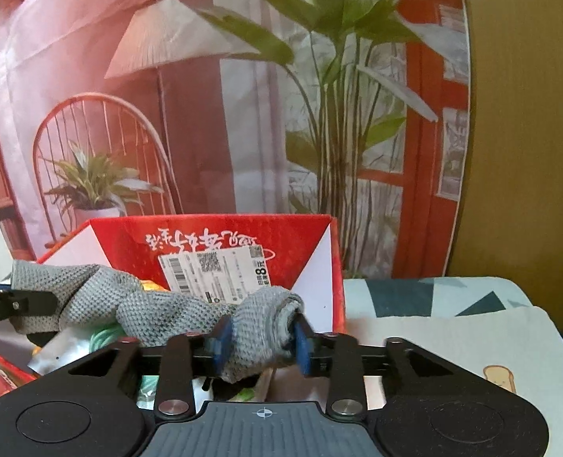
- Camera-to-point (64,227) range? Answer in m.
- Roughly 0.602 meters.
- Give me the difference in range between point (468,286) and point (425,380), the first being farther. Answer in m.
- by 0.320 meters
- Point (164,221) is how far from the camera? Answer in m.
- Roughly 0.315 meters from the viewpoint.
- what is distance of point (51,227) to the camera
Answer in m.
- 0.608 meters, roughly.
